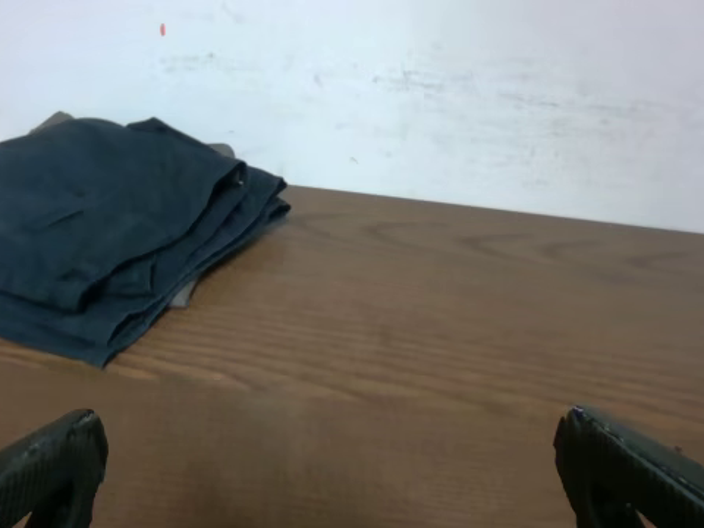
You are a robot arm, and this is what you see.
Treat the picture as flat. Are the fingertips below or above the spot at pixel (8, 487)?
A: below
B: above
B

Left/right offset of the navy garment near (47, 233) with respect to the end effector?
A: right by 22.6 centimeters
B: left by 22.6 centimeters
B

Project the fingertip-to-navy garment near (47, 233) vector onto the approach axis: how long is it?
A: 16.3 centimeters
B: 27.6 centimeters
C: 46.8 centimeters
B

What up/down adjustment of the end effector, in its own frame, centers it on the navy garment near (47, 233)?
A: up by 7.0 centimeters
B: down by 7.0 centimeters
B

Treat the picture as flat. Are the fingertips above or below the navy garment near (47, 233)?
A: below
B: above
A

